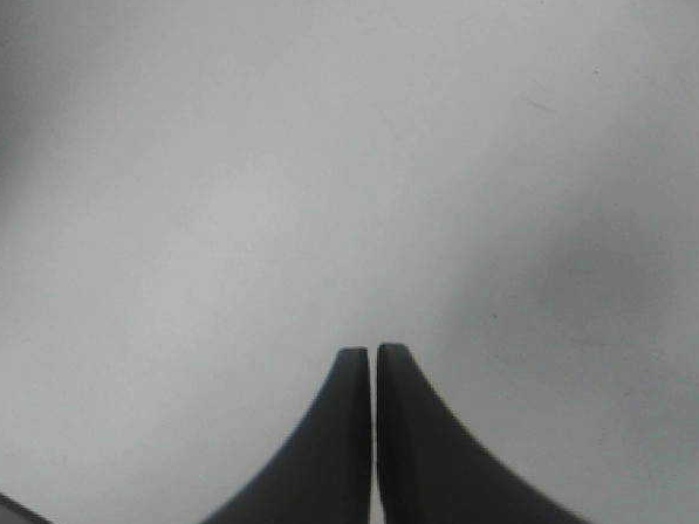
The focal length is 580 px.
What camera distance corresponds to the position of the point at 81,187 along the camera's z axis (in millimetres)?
242

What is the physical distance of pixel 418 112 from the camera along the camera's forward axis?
0.222m

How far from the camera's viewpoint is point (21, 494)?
24.6 centimetres

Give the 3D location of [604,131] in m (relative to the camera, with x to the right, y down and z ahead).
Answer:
(0.096, -0.049, 0.219)

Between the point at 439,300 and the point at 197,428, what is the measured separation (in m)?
0.109

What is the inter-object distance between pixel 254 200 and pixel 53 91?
0.097 meters

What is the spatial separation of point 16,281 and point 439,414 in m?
0.213

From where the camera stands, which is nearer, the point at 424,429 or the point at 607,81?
the point at 424,429

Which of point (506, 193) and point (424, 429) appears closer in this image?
point (424, 429)

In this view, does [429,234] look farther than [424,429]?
Yes

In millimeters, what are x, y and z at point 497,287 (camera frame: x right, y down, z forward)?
(56, 10, 222)

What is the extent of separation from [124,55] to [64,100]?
3.1cm

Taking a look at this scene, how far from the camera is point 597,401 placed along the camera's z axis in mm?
221

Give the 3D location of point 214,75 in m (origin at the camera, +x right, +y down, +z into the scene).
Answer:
(-0.054, -0.074, 0.232)

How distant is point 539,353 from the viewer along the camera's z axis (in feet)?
0.728

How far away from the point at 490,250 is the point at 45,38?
0.657 ft

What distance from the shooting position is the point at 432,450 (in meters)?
0.081

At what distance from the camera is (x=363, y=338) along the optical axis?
227mm

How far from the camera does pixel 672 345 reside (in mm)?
219

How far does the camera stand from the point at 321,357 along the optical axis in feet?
0.749

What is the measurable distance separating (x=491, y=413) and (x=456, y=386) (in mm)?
16
